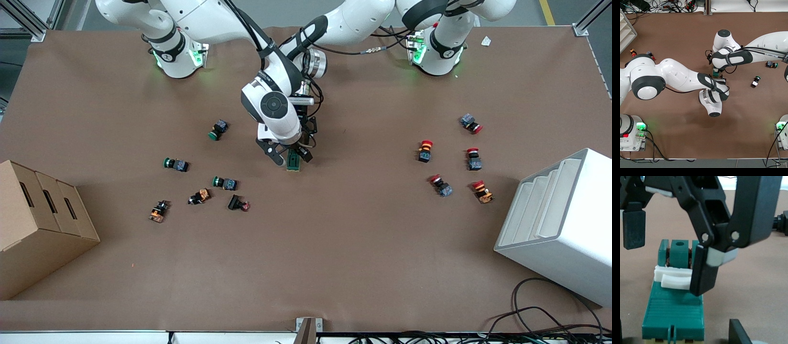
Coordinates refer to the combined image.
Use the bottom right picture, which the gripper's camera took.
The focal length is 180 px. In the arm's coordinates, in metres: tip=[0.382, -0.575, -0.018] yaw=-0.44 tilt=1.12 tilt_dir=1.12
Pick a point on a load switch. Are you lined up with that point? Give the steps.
Load switch: pixel (674, 315)
Where the gripper would land if it went straight down: (675, 329)
Offset right in the image ≈ 0.001 m
Offset up in the image ≈ -0.019 m, after correcting for the viewing angle (in raw pixels, the point is above the landing spot)
Image right, in the arm's axes = (cos(yaw), sin(yaw)) = (cos(-0.44), sin(-0.44)) = (0.905, -0.426)
Image up, in the arm's axes = (-sin(yaw), cos(yaw)) = (0.426, 0.905)
Move = offset right × image right + offset up × image up = 0.001 × (0.905, -0.426) + (-0.019) × (0.426, 0.905) = (-0.007, -0.018) m
Goal = tip + move = (0.382, -0.575) + (-0.007, -0.018) = (0.375, -0.593) m
Distance to move = √((-0.007)² + (-0.018)²) = 0.019 m
Lined up (within 0.02 m)? 0.019 < 0.02, so yes
